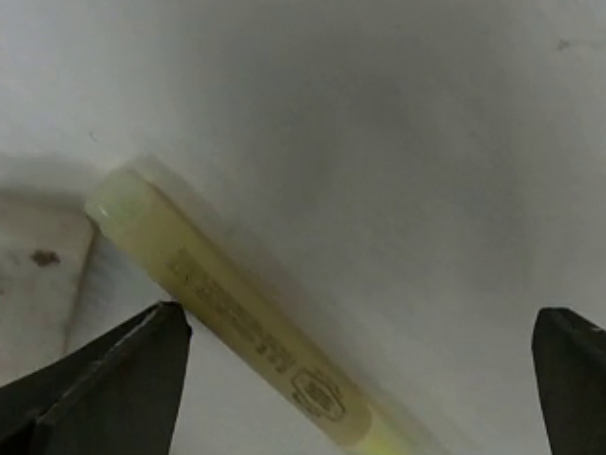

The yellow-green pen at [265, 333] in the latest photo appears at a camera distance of 0.153 m.
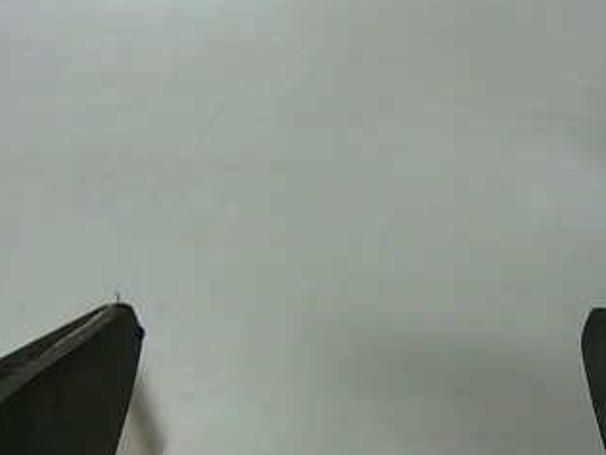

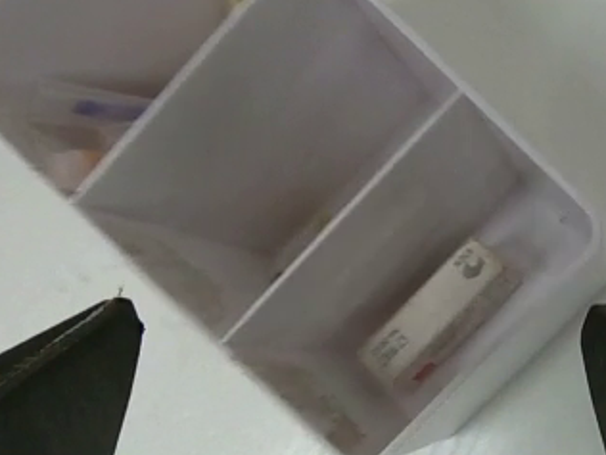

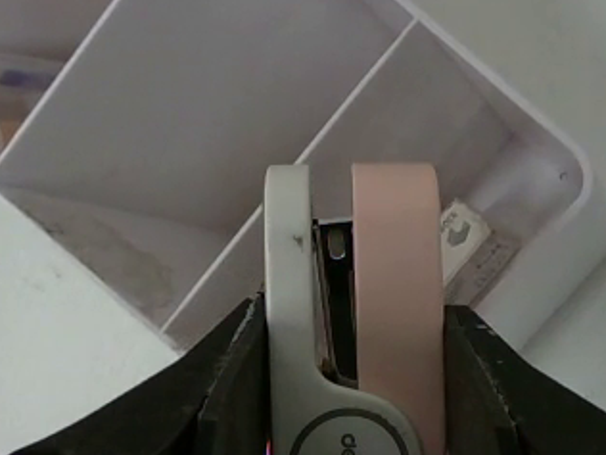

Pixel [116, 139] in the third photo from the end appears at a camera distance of 0.272 m.
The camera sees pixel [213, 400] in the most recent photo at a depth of 0.096 m.
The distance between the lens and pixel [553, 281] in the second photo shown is 0.261 m.
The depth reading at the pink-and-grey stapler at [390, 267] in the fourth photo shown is 0.128 m.
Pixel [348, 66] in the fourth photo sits 0.238 m from the camera.
